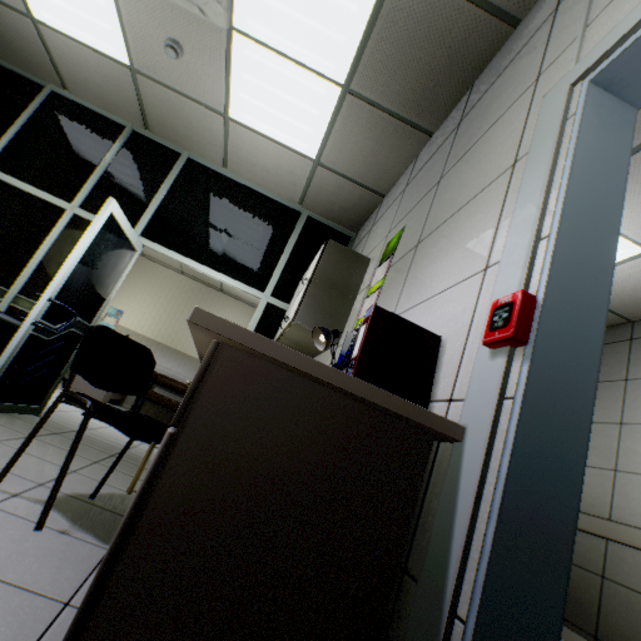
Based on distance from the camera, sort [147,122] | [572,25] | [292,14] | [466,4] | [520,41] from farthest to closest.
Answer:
[147,122] → [292,14] → [466,4] → [520,41] → [572,25]

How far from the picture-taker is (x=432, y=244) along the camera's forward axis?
2.08m

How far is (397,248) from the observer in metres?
2.74

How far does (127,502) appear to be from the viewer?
7.89 ft

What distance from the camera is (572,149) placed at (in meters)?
1.22

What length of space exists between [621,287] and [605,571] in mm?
2707

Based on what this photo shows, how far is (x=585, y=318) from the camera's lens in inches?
42.6

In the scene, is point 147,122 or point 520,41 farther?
point 147,122

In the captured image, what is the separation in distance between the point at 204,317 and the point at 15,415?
11.5 feet

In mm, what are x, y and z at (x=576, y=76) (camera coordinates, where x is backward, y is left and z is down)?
(-1342, -871, -833)

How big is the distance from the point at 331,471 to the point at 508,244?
90 centimetres

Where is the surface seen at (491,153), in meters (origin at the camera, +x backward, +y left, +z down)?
(-1.84, -0.79, -0.78)

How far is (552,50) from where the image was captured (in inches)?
65.9

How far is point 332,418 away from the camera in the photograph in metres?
1.11

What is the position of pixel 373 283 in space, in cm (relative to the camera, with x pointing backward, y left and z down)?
(-290, -38, -27)

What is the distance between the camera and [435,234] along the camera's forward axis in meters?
2.11

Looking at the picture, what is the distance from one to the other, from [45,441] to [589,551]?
4.98 m

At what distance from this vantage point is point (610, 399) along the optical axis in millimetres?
4504

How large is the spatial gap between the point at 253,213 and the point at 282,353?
4099 mm

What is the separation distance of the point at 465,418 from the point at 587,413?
0.95 ft

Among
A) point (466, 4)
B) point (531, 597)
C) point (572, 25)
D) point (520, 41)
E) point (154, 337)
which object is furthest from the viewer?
point (154, 337)

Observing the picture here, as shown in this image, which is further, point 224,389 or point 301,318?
point 301,318

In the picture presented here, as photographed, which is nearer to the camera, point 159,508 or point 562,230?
point 159,508
